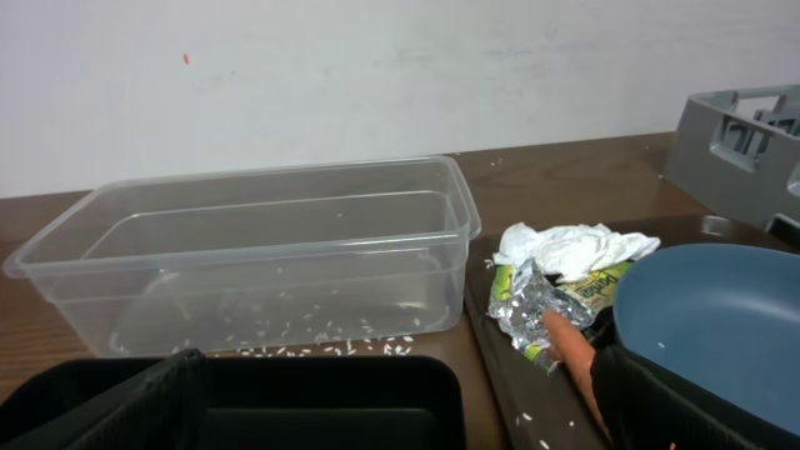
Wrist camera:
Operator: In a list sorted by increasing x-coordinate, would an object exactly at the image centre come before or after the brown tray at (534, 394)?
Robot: before
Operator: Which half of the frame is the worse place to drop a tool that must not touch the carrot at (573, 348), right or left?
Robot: right
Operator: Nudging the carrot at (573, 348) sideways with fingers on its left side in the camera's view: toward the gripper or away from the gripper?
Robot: away from the gripper
